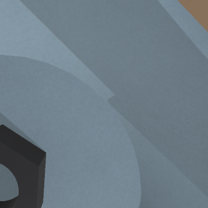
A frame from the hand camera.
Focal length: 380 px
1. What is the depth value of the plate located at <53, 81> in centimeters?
10.9
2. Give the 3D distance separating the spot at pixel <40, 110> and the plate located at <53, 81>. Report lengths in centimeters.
0.9
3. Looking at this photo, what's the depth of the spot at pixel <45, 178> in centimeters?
11.3
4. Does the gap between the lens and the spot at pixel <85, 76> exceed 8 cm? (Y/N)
Y
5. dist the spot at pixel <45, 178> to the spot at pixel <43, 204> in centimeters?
0.8
